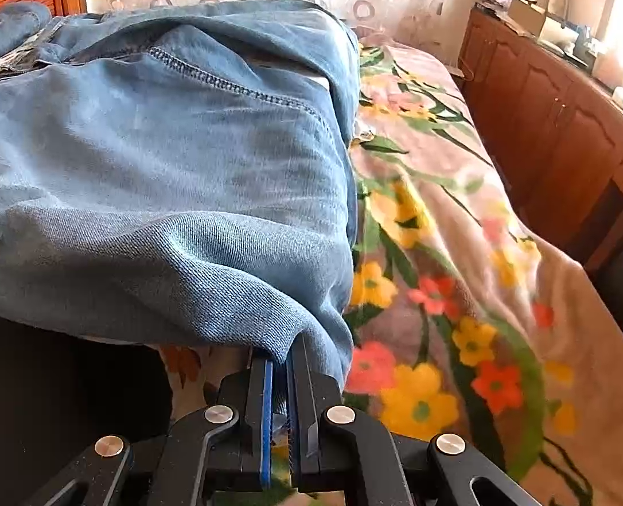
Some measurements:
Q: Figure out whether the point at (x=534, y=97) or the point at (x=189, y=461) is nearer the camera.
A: point at (x=189, y=461)
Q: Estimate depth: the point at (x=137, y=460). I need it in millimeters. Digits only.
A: 61
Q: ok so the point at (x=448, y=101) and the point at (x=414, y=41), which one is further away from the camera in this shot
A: point at (x=414, y=41)
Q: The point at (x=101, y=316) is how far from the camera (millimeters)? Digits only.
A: 108
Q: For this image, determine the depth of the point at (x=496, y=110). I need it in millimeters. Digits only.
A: 1459
